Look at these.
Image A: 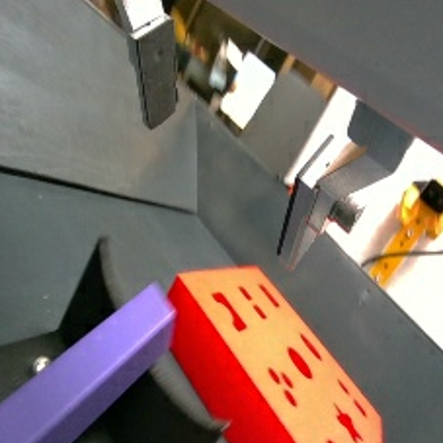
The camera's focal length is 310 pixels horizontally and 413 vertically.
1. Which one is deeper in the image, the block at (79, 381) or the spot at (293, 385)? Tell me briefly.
That would be the spot at (293, 385).
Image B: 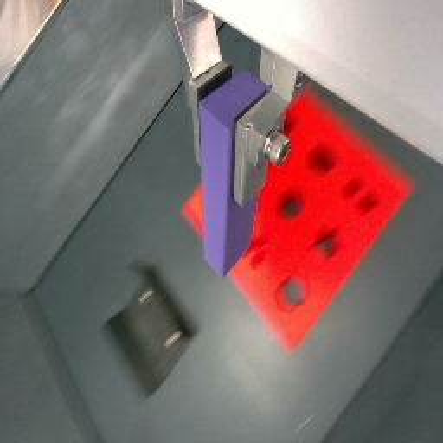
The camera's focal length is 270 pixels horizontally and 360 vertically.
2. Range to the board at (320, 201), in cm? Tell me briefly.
It's 38.7 cm away.
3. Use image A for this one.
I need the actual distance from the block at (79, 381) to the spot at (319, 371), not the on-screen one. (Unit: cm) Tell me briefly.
It comes to 31.1 cm.
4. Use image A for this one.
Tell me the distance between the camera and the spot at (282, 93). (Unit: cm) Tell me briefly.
Somewhere near 83.4 cm.
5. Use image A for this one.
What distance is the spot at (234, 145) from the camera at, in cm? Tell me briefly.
The camera is 65.5 cm from the spot at (234, 145).
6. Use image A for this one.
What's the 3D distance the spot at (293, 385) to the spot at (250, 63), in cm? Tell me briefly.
Around 144.4 cm, point to point.
